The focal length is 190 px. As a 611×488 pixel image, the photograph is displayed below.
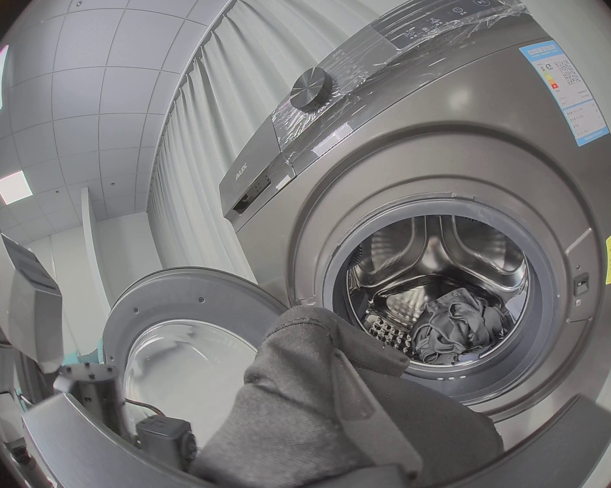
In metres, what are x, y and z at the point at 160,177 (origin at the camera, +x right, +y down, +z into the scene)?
(-2.019, -0.926, 2.146)

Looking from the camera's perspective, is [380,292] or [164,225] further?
[164,225]

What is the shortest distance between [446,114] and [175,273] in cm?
41.5

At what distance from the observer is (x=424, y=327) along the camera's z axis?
340 mm

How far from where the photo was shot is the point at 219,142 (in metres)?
1.172

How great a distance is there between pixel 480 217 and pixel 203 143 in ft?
5.631

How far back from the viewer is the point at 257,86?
0.879m

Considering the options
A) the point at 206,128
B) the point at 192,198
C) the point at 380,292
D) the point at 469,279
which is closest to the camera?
the point at 469,279

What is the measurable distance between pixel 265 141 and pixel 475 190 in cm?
28.2

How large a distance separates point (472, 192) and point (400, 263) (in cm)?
35.6

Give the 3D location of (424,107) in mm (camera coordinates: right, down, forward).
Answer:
(111, -133, 133)

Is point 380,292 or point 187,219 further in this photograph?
point 187,219

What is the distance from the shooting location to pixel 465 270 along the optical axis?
0.345 meters

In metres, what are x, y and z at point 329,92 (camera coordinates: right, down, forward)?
(0.025, -0.176, 0.179)

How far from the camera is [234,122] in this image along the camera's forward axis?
1.046 m

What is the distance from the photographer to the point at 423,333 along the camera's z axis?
332mm

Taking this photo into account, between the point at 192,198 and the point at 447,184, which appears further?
the point at 192,198

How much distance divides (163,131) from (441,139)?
291.8 cm

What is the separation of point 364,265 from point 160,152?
9.556 feet

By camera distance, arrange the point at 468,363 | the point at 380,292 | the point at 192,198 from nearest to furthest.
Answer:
the point at 468,363 < the point at 380,292 < the point at 192,198

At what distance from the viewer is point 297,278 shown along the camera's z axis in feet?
1.022

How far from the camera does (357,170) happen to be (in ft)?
0.659

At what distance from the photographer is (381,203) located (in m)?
0.197
